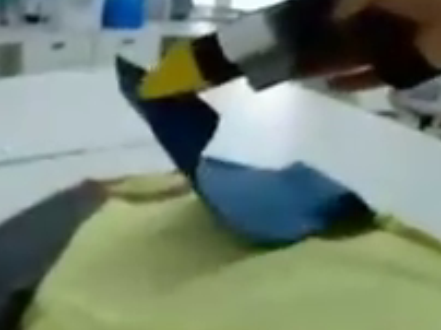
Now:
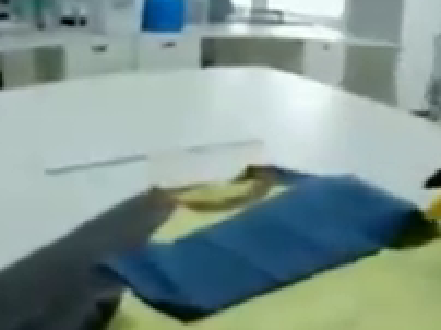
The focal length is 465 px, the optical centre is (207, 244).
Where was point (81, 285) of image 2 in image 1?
[5, 274]
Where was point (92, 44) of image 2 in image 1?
[52, 41]
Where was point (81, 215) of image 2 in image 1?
[15, 206]
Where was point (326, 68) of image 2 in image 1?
hidden
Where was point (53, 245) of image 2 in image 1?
out of view
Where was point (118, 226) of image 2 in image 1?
[48, 217]
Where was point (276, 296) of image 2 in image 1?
[202, 286]
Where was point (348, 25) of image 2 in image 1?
hidden
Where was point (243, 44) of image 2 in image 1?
hidden
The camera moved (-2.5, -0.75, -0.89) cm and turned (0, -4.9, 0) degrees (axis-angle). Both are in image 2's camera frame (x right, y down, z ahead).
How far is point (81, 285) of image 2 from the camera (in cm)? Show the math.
Same point in image 1: (5, 274)
Lens distortion: too large to triangulate
Depth by eye ≈ 31.9 cm
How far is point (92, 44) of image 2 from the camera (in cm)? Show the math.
Same point in image 1: (52, 41)
Lens distortion: too large to triangulate
Depth by eye ≈ 222.1 cm
